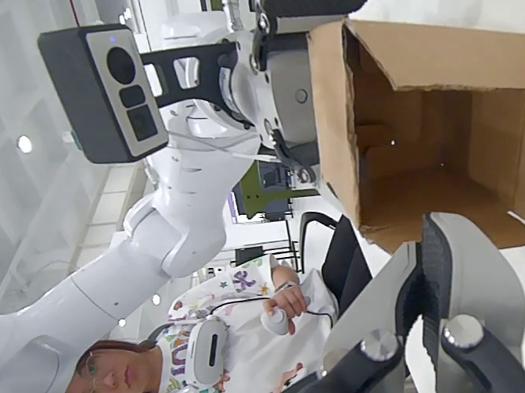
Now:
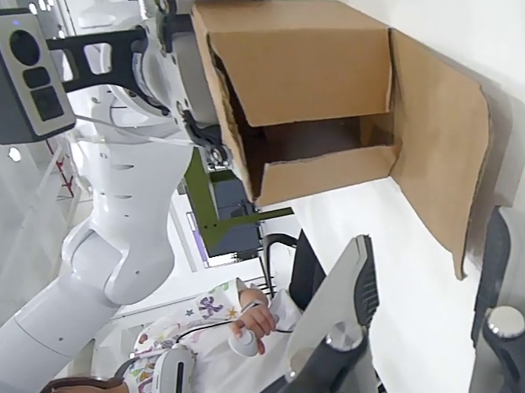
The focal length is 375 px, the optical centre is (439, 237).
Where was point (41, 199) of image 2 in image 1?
hidden
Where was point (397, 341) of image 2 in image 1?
hidden
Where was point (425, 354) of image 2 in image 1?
out of view
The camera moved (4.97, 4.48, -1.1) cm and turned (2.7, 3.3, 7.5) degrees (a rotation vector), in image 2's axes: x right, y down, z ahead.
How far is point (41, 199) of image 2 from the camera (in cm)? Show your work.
In image 1: hidden, so can't triangulate
Depth by eye ≈ 501.9 cm
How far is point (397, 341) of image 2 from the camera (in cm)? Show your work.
In image 1: hidden, so can't triangulate
Depth by eye ≈ 31.7 cm
